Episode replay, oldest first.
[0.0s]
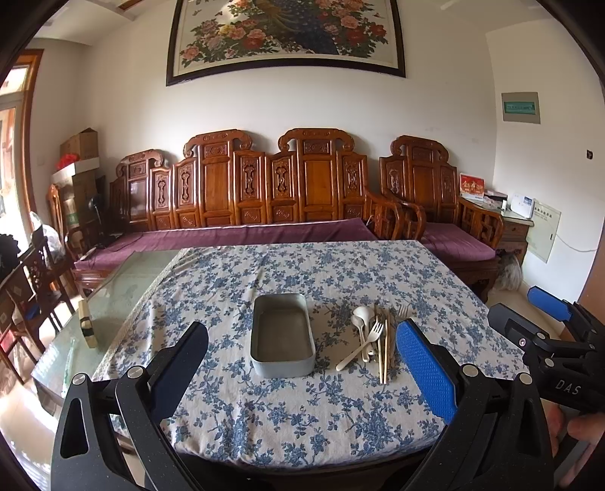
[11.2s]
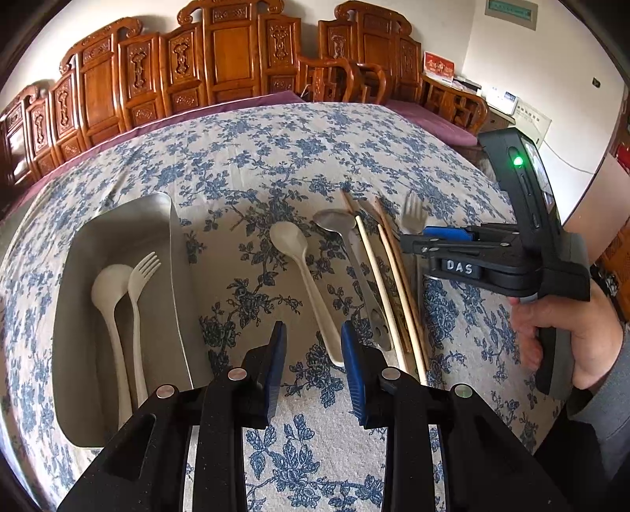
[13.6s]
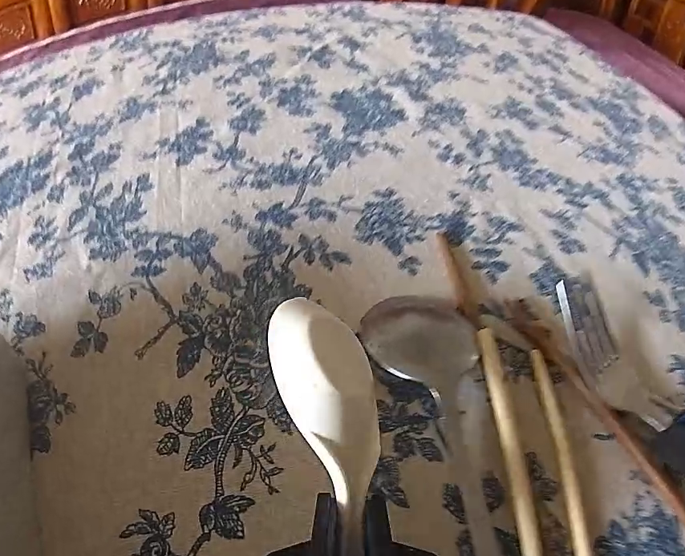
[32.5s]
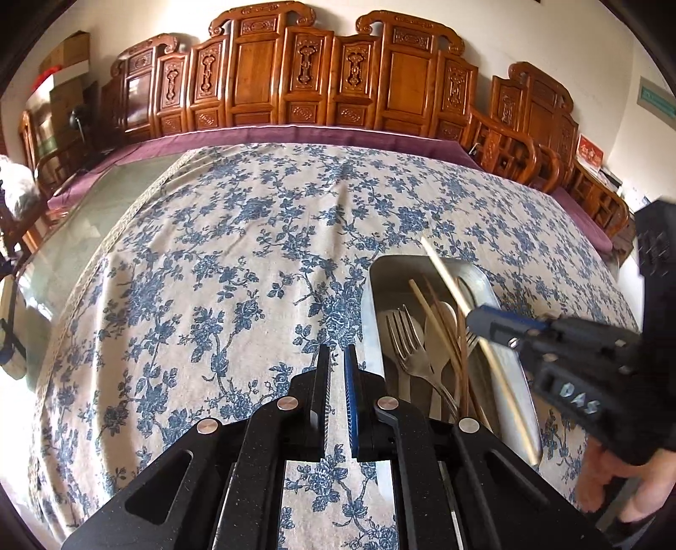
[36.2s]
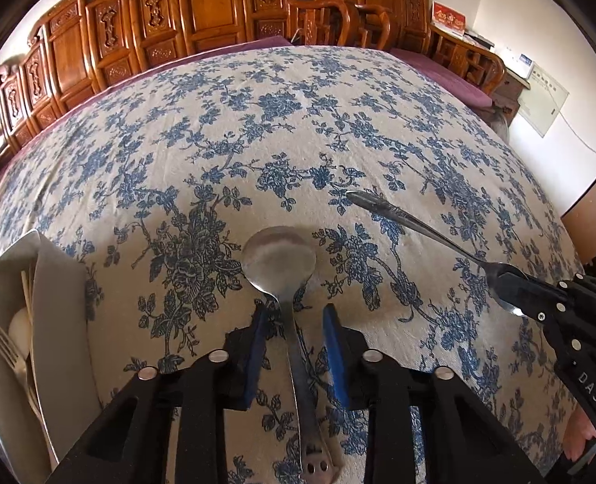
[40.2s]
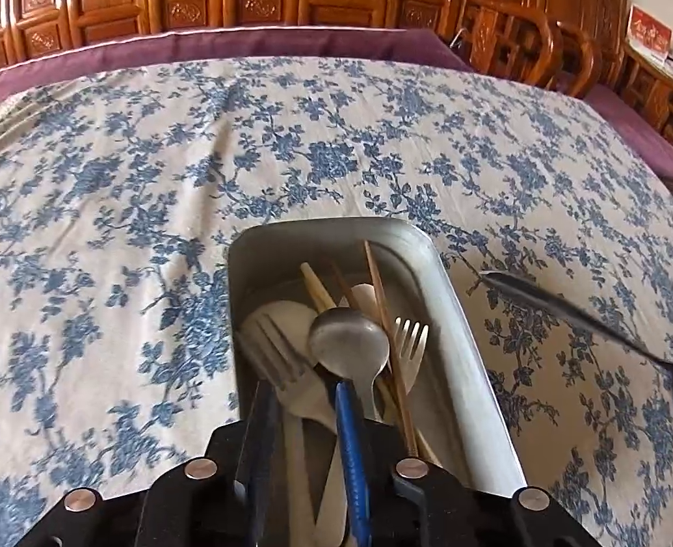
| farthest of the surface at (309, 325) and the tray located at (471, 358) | surface at (309, 325) |
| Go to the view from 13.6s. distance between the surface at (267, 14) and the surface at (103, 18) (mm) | 711 |
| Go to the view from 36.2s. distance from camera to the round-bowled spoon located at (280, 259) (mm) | 137 |
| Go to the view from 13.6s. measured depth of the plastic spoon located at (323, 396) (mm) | 120 |
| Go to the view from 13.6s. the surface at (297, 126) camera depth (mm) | 298 |
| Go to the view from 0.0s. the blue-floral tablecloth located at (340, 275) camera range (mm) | 741 |
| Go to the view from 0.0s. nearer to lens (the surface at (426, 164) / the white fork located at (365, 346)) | white fork located at (365, 346) |
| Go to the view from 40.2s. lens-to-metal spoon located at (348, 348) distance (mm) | 215 |
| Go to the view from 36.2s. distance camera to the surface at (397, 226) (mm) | 162 |
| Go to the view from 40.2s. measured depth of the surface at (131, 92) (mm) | 441 |
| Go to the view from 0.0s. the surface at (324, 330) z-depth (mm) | 524 |
